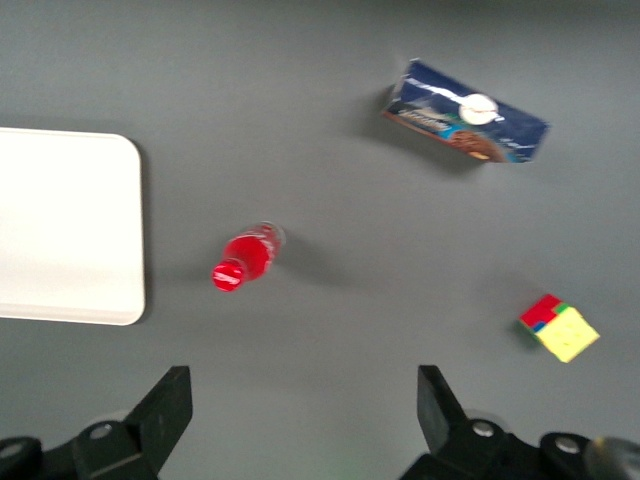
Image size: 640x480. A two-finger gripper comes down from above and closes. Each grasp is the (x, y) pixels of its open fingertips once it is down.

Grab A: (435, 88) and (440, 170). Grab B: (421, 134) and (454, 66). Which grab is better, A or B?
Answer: B

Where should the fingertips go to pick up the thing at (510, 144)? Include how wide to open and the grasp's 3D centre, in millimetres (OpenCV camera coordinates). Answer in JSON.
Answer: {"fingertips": [[477, 81], [488, 162]], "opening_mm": 85, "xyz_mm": [168, -125, 406]}

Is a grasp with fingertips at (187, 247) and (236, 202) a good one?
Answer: No

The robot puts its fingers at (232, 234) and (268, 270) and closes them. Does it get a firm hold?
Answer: No

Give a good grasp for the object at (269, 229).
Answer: [[220, 246], [258, 281]]

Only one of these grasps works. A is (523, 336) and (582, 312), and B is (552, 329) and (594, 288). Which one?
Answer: A

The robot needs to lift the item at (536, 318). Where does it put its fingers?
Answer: [[532, 345], [578, 308]]

